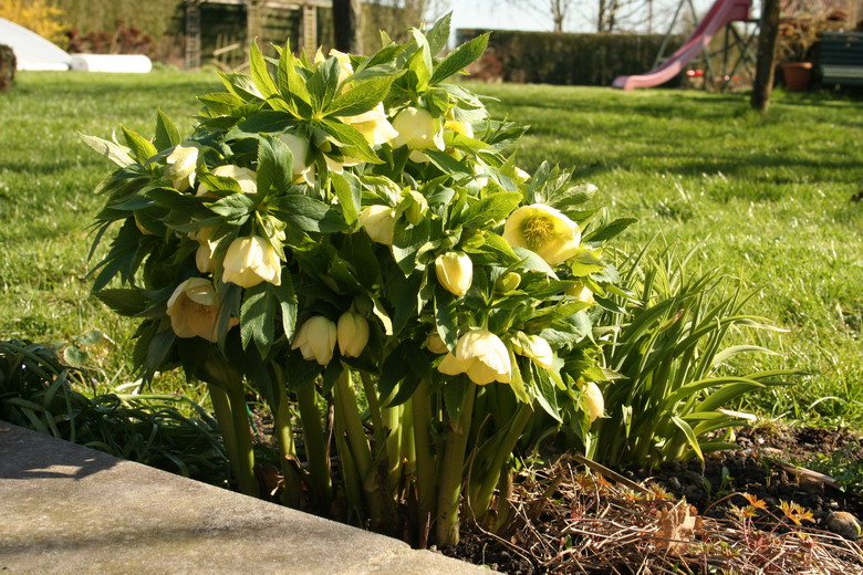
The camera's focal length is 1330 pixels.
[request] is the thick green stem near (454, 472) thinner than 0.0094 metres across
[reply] no
